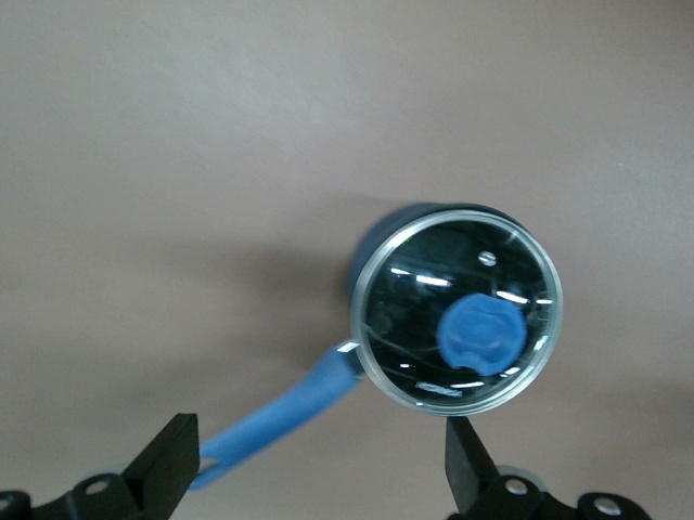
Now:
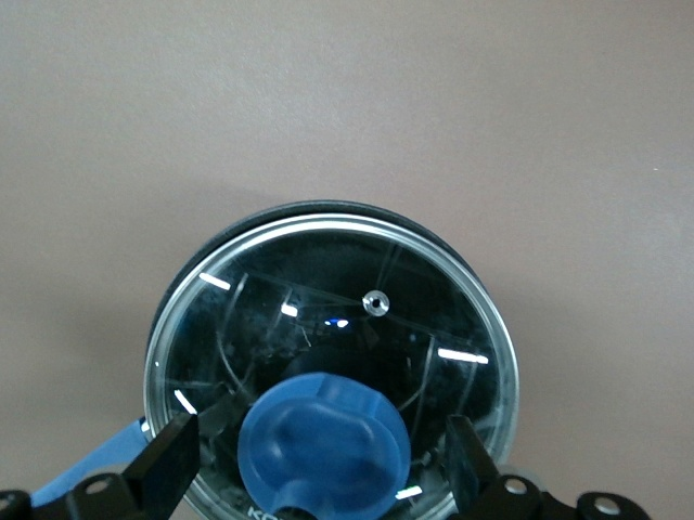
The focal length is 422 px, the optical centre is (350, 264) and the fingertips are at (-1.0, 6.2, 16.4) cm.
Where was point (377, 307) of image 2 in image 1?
[489, 260]
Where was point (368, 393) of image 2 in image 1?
[499, 301]
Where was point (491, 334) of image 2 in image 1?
[545, 271]
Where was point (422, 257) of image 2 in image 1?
[507, 231]
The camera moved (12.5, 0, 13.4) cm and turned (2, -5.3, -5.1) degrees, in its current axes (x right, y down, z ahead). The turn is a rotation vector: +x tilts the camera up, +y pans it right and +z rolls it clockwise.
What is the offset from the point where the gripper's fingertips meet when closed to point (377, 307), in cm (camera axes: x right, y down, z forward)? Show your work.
Same point in image 1: (489, 260)
Lens distortion: small
Corrected for the turn = (489, 260) rotated by (-2, 5.3, 5.1) degrees = (533, 289)
Parallax in x = 533 - 377 = 156 px
Pixels from centre = 533 - 350 = 183 px
Depth = (focal length * move right - pixels from centre * move ahead) / parallax = (422 * 12.5 - 183 * 13.4) / 156 = (5275 - 2452.2) / 156 = 2822.8 / 156 = 18.1 cm
Right of the camera = (x - centre x) * depth / focal length = (377 - 350) * 18.1 / 422 = 1.2 cm
Down from the camera = (y - centre y) * depth / focal length = (307 - 264) * 18.1 / 422 = 1.8 cm
From the fingertips = (right, down, depth) - fingertips = (1.2, 1.8, 18.1) - (-1.0, 6.2, 16.4) = (2.2, -4.4, 1.7) cm
Between the fingers? no
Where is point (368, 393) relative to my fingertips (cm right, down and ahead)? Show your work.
Same point in image 1: (499, 301)
Lens distortion: small
Corrected for the turn = (499, 301) rotated by (-2, 5.3, 5.1) degrees = (540, 333)
Parallax in x = 540 - 368 = 172 px
Pixels from centre = 540 - 350 = 190 px
Depth = (focal length * move right - pixels from centre * move ahead) / parallax = (422 * 12.5 - 190 * 13.4) / 172 = (5275 - 2546) / 172 = 2729 / 172 = 15.9 cm
Right of the camera = (x - centre x) * depth / focal length = (368 - 350) * 15.9 / 422 = 0.7 cm
Down from the camera = (y - centre y) * depth / focal length = (393 - 264) * 15.9 / 422 = 4.9 cm
From the fingertips = (right, down, depth) - fingertips = (0.7, 4.9, 15.9) - (-1.0, 6.2, 16.4) = (1.7, -1.3, -0.5) cm
Between the fingers? maybe
